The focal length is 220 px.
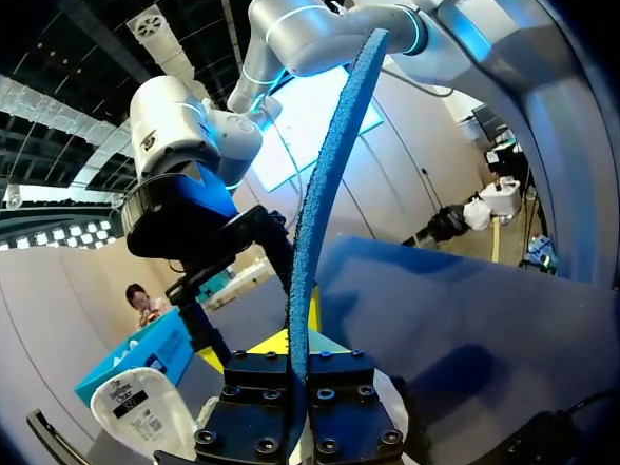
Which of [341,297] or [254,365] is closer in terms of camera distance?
[254,365]

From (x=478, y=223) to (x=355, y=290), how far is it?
195.7cm

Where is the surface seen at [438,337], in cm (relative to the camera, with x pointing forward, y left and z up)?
(20.1, -14.7, -11.6)

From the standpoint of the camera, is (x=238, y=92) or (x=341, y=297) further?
(x=238, y=92)

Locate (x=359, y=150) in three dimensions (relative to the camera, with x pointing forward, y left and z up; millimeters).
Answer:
(2089, -493, 823)

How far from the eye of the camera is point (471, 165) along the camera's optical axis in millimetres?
2078

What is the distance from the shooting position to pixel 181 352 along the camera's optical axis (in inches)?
18.88

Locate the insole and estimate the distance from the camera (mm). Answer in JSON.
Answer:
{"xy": [323, 197], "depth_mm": 67}

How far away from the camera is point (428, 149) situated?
2.081 metres

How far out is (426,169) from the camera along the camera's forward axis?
6.964 feet

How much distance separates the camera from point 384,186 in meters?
2.142

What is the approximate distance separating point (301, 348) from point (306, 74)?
0.353 metres

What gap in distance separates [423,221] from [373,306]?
2209 millimetres

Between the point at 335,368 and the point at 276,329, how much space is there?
16.43 inches

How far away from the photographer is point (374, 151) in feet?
6.935

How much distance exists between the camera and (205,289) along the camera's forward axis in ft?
5.530

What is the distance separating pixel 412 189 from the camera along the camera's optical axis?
2.168 meters

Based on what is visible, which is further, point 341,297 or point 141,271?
point 141,271
